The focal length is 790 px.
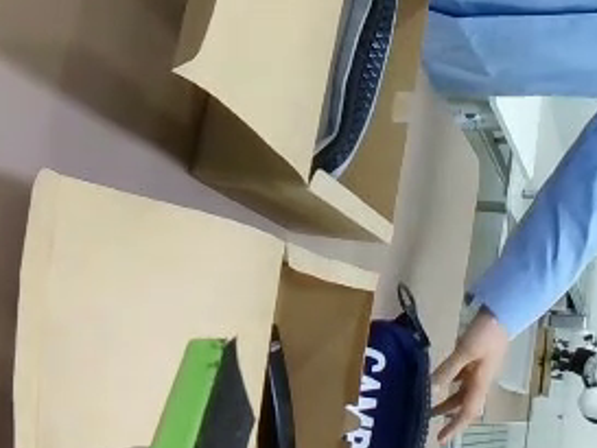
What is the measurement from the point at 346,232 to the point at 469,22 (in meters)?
0.326

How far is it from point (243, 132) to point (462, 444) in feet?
5.781

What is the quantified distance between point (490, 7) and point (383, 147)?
25.0cm

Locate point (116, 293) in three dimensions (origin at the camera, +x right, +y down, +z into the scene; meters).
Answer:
(-0.078, 0.031, 0.336)

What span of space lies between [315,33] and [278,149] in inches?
3.20

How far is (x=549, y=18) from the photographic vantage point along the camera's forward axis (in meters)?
0.775

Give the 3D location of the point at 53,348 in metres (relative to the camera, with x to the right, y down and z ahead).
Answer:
(-0.098, 0.050, 0.304)

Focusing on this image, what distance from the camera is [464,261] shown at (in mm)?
1223

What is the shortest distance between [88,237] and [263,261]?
5.49 inches

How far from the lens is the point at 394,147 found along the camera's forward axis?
0.659m

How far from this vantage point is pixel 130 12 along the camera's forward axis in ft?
1.458

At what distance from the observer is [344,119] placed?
516mm

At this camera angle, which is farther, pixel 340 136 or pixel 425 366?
pixel 425 366

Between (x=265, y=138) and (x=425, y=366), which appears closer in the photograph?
(x=265, y=138)

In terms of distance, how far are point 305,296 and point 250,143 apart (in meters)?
0.124

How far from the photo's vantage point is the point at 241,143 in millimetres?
502

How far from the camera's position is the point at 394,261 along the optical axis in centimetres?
91.0

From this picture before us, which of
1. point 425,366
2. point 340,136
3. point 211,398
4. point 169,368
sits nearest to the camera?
point 211,398

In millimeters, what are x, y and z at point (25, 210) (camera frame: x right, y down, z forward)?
(-139, -4, 389)

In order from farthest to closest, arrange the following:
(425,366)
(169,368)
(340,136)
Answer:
(425,366), (340,136), (169,368)

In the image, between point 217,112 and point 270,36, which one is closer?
point 270,36

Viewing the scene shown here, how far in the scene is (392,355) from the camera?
808 millimetres

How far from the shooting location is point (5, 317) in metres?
0.382
